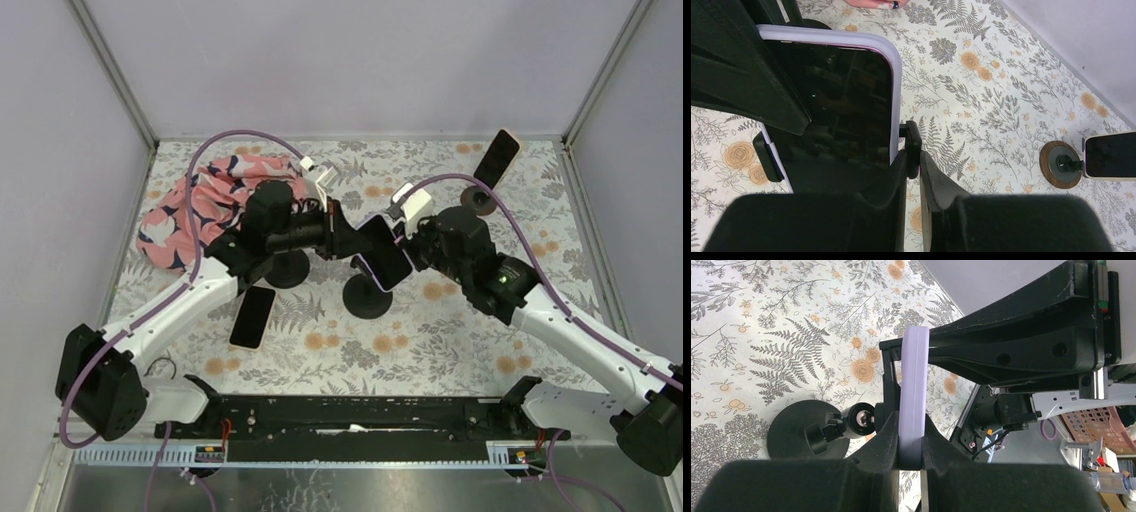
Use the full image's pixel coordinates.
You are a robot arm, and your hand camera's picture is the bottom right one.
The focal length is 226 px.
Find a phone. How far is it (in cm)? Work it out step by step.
Location: (913, 391)
Edge pixels: (909, 470), (916, 326)
Apparent span = sqrt((916 - 909)^2 + (470 - 326)^2) = 144 px
True span ≈ 6.8 cm
Distance = focal length * true span / apparent span = 226 * 6.8 / 144 = 10.7 cm
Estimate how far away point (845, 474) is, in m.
0.037
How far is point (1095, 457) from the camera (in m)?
0.725
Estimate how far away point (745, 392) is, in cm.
30.2
